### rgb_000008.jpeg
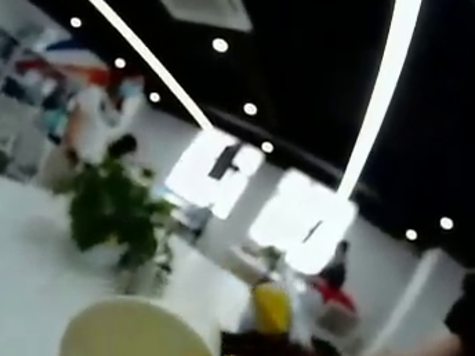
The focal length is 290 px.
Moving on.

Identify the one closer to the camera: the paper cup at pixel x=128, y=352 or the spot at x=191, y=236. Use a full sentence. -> The paper cup at pixel x=128, y=352 and the spot at x=191, y=236 differ in depth, and the closer of them is the paper cup at pixel x=128, y=352.
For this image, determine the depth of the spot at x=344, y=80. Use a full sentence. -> The spot at x=344, y=80 sits 2.87 m from the camera.
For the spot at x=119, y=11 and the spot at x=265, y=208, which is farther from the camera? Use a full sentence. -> Of the spot at x=119, y=11 and the spot at x=265, y=208, the one sitting further away is the spot at x=265, y=208.
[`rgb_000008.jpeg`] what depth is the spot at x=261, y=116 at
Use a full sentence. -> The depth of the spot at x=261, y=116 is 4.83 m.
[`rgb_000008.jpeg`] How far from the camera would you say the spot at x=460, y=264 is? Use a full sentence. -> The spot at x=460, y=264 lies at roughly 3.71 m from the camera.
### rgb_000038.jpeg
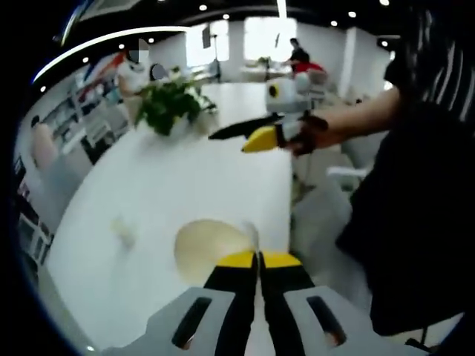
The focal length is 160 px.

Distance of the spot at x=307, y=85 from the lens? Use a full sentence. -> The depth of the spot at x=307, y=85 is 0.22 m.
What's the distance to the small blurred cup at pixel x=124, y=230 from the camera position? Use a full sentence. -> Relative to the camera, the small blurred cup at pixel x=124, y=230 sits at a depth of 0.38 m.
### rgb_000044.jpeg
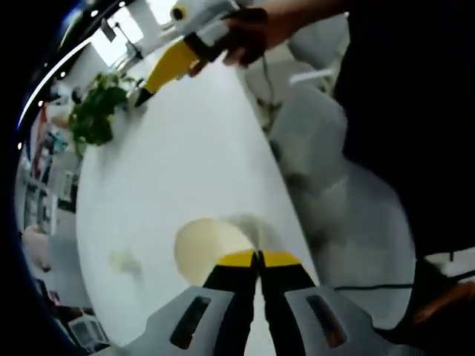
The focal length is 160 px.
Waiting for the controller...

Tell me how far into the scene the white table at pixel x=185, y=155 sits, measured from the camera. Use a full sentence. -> The white table at pixel x=185, y=155 lies at roughly 0.38 m from the camera.
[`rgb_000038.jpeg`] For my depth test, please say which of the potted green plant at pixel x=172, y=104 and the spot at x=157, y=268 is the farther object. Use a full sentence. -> Of the two, the potted green plant at pixel x=172, y=104 and the spot at x=157, y=268, the farther is the potted green plant at pixel x=172, y=104.
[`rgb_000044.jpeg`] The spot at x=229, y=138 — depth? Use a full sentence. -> Along the camera's viewing axis, the spot at x=229, y=138 is 0.37 m out.
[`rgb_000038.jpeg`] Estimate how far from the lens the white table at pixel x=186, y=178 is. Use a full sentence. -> Along the camera's viewing axis, the white table at pixel x=186, y=178 is 0.54 m out.
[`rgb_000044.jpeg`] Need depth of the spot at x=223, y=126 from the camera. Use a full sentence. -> The image puts the spot at x=223, y=126 at a depth of 0.39 m.
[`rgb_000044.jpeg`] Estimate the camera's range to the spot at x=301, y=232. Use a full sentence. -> The range from the camera to the spot at x=301, y=232 is 0.28 m.
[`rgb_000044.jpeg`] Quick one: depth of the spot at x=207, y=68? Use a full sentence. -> Along the camera's viewing axis, the spot at x=207, y=68 is 0.52 m out.
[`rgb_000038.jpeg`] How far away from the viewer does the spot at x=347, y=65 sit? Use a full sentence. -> Measured from the camera, the spot at x=347, y=65 is 2.84 m away.
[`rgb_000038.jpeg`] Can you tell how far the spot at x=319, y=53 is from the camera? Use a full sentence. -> The camera is separated from the spot at x=319, y=53 by 3.06 m.
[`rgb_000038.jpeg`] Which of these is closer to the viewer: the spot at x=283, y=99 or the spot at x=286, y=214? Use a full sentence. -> Between the spot at x=283, y=99 and the spot at x=286, y=214, the one closer to the camera is the spot at x=283, y=99.
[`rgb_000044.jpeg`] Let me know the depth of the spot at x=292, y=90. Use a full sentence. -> The image puts the spot at x=292, y=90 at a depth of 0.23 m.
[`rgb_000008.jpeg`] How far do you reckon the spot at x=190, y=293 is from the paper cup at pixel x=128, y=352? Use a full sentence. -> The real-world distance between the spot at x=190, y=293 and the paper cup at pixel x=128, y=352 is approximately 1.07 m.
